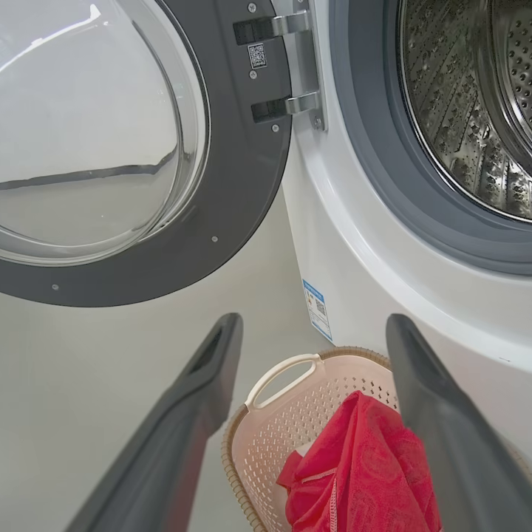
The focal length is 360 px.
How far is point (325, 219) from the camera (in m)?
0.435
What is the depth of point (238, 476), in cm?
36.2
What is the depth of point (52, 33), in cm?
27.5
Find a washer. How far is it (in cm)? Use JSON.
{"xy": [521, 157], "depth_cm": 50.9}
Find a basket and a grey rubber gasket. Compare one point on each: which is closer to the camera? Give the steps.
Basket: pixel (275, 425), depth ≈ 42.8 cm
Grey rubber gasket: pixel (507, 246), depth ≈ 26.7 cm
Depths: 26.7 < 42.8
Closer: grey rubber gasket
